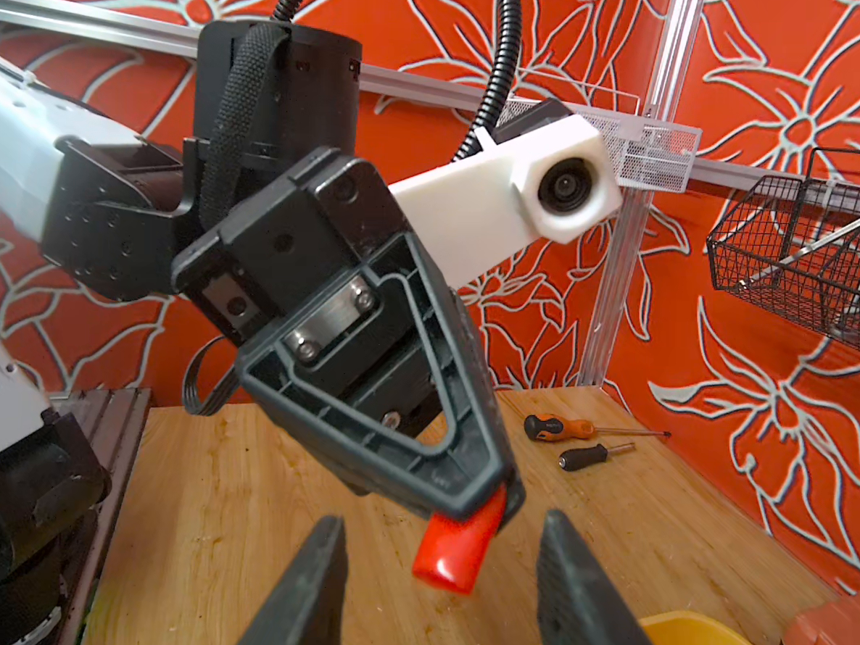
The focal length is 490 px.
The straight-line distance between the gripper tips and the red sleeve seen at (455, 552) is 0.007 m.
